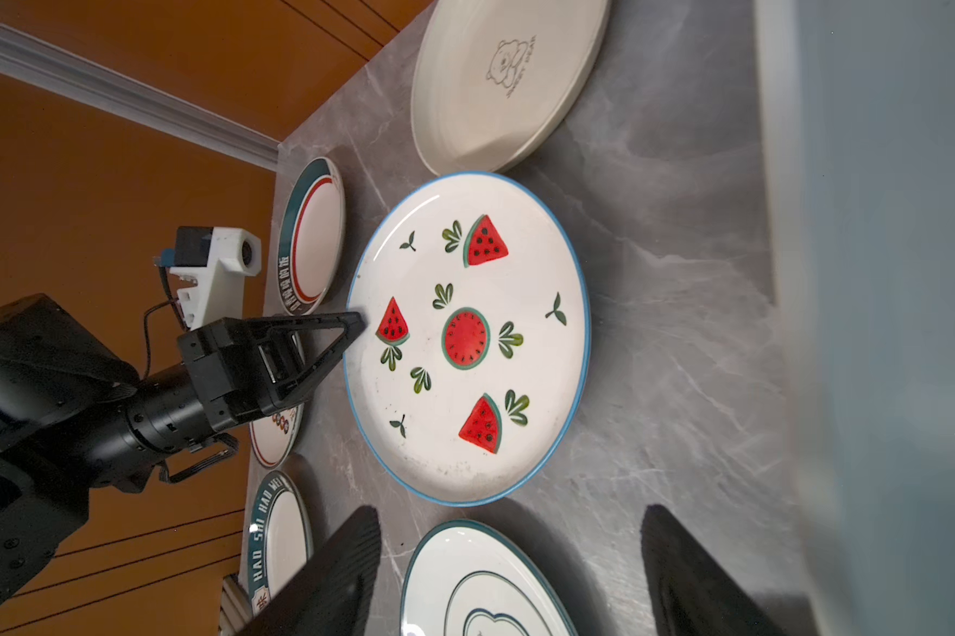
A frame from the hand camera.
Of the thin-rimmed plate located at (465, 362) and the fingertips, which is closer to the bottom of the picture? the fingertips
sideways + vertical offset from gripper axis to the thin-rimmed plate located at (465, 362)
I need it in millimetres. 28 millimetres left, 54 millimetres down
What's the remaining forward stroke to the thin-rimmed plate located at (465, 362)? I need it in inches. 5.9 inches
